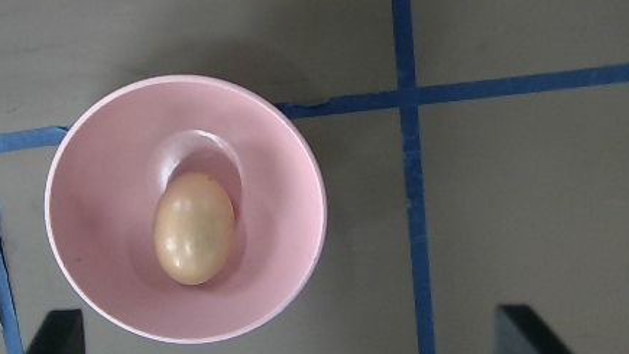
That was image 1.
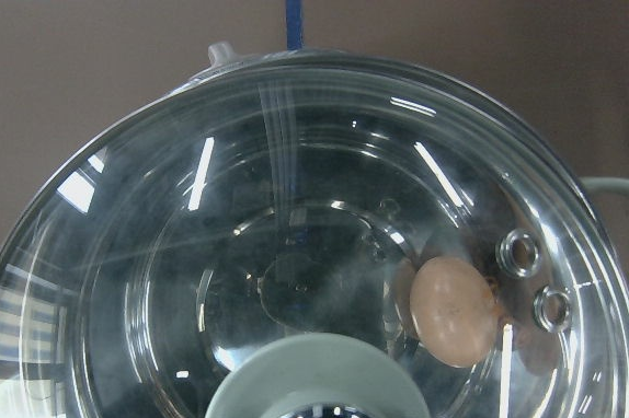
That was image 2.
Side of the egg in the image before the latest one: left.
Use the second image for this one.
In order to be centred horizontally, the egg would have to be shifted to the left.
